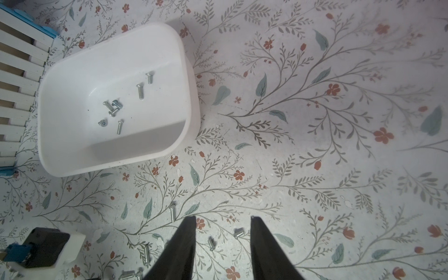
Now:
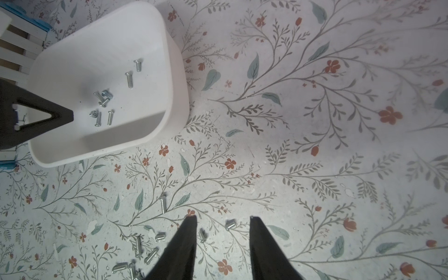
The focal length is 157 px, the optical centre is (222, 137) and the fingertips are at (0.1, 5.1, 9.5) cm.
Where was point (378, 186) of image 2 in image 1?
[373, 199]
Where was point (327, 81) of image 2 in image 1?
[328, 102]
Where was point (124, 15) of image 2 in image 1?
[142, 33]
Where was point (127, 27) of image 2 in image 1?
[143, 44]
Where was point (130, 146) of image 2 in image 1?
[148, 159]
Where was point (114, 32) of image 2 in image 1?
[130, 48]
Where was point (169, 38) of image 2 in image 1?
[185, 57]
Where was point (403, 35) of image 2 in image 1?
[394, 66]
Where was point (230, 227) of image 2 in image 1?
[238, 235]
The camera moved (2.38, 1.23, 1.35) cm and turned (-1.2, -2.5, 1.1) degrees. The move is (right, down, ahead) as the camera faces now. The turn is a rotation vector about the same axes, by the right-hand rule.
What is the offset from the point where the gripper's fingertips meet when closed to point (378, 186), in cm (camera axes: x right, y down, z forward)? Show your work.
In image 1: (373, 199)
Lens distortion: small
With the camera's turn undone = (373, 199) rotated by (1.2, 2.5, -1.1) degrees = (387, 195)
Disparity in x = 387 - 378 = 9 px, too small to triangulate
Depth ≈ 16.4 cm
Right of the camera ≈ 16.4 cm
Down from the camera ≈ 4.9 cm
From the fingertips = (right, down, depth) - fingertips = (16.4, 4.9, 16.4) - (0.1, 5.1, 9.5) = (16.3, -0.2, 6.9) cm
Between the fingers? no
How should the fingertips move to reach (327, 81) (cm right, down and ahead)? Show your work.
In image 1: (328, 102)
Lens distortion: small
With the camera's turn undone = (328, 102) rotated by (1.2, 2.5, -1.1) degrees = (338, 95)
Disparity in y = 95 - 81 = 14 px
Pixels from centre = 95 - 137 = -42 px
Depth = (focal length · move down - pixels from centre · move ahead) / disparity = (157 · 1.23 - (-42) · 1.35) / 14 = (193.11 - (-56.7)) / 14 = 249.81 / 14 = 17.8 cm
Right of the camera ≈ 12.0 cm
Down from the camera ≈ -5.9 cm
From the fingertips = (right, down, depth) - fingertips = (12.0, -5.9, 17.8) - (0.1, 5.1, 9.5) = (11.9, -11.0, 8.3) cm
Between the fingers? no
